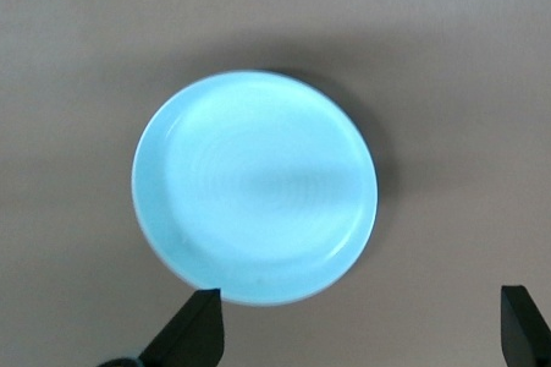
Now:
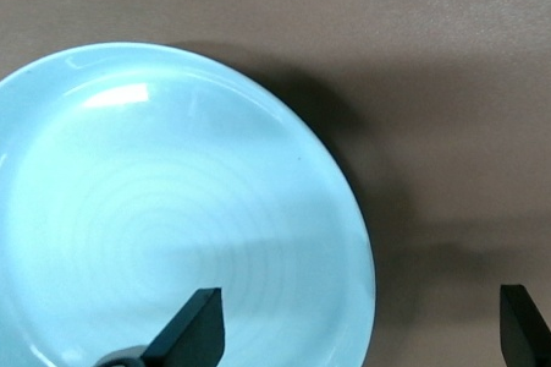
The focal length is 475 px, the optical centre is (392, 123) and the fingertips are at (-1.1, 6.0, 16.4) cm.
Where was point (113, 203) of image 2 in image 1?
[228, 153]
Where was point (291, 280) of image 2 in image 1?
[330, 189]
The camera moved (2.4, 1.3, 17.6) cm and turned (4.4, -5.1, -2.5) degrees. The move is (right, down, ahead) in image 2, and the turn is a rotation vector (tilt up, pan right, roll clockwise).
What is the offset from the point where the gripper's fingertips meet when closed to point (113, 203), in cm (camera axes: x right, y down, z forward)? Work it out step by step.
Same point in image 1: (228, 153)
Lens distortion: small
With the camera's turn undone = (228, 153) rotated by (-4.4, 5.1, 2.5) degrees = (271, 182)
Disparity in x = 271 − 113 = 158 px
Pixels from centre = 271 − 392 = -121 px
Depth = (focal length × move right − pixels from centre × move ahead) ÷ disparity = (475 × 2.4 − (-121) × 17.6) ÷ 158 = (1140 − (-2129.6)) ÷ 158 = 3269.6 ÷ 158 = 20.7 cm
Right of the camera ≈ -12.4 cm
Down from the camera ≈ 3.6 cm
From the fingertips = (right, down, depth) − fingertips = (-12.4, 3.6, 20.7) − (-1.1, 6.0, 16.4) = (-11.3, -2.4, 4.3) cm
Is that point where the fingertips would close? no
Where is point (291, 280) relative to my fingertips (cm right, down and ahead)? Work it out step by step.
Same point in image 1: (330, 189)
Lens distortion: small
With the camera's turn undone = (330, 189) rotated by (-4.4, 5.1, 2.5) degrees = (368, 224)
Disparity in x = 368 − 291 = 77 px
Pixels from centre = 368 − 392 = -24 px
Depth = (focal length × move right − pixels from centre × move ahead) ÷ disparity = (475 × 2.4 − (-24) × 17.6) ÷ 77 = (1140 − (-422.4)) ÷ 77 = 1562.4 ÷ 77 = 20.3 cm
Right of the camera = (x − centre x) × depth ÷ focal length = (291 − 392) × 20.3 ÷ 475 = -4.3 cm
Down from the camera = (y − centre y) × depth ÷ focal length = (280 − 123) × 20.3 ÷ 475 = 6.7 cm
From the fingertips = (right, down, depth) − fingertips = (-4.3, 6.7, 20.3) − (-1.1, 6.0, 16.4) = (-3.2, 0.7, 3.9) cm
Is that point where the fingertips would close? no
